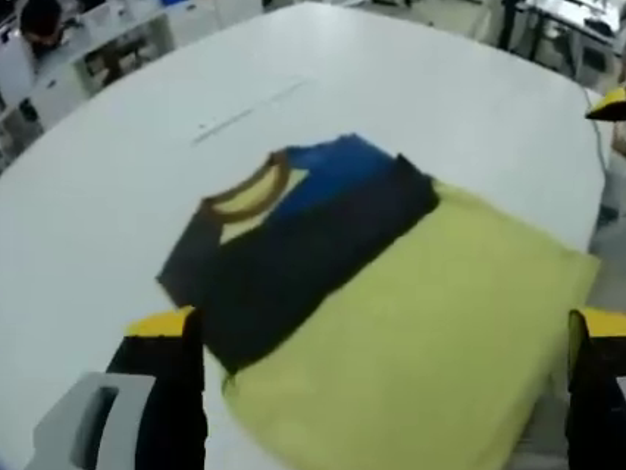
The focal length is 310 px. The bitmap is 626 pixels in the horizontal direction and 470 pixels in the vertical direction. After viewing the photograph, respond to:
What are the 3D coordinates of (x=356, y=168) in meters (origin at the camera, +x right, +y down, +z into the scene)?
(0.056, -0.087, 0.397)

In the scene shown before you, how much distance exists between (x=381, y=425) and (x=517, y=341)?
14.9cm

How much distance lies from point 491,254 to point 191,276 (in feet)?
1.093

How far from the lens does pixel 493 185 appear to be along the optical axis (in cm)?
35.2

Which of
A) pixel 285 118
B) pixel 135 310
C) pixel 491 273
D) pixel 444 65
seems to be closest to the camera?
pixel 491 273

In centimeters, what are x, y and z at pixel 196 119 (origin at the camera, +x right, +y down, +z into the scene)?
(-23.5, -20.8, 54.6)

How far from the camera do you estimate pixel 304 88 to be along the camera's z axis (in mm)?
555

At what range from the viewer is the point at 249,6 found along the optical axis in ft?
6.417

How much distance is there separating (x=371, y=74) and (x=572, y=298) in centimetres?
54.3

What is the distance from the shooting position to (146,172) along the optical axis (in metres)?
0.472

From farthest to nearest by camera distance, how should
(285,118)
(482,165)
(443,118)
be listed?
1. (285,118)
2. (443,118)
3. (482,165)

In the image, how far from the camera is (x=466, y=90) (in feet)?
1.619

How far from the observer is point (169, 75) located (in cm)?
72.1

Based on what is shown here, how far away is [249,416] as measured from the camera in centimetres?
24.2

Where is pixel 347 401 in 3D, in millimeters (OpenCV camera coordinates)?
(21, 145, 242)

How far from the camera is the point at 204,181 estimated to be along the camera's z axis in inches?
17.15

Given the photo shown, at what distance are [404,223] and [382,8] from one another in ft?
13.407

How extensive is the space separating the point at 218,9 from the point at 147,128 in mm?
1943

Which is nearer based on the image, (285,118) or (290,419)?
(290,419)

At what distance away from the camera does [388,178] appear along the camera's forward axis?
37.7cm

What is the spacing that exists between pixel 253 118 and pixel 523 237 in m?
0.461

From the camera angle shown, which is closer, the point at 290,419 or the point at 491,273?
the point at 290,419

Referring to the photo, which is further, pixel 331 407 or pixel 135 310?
pixel 135 310
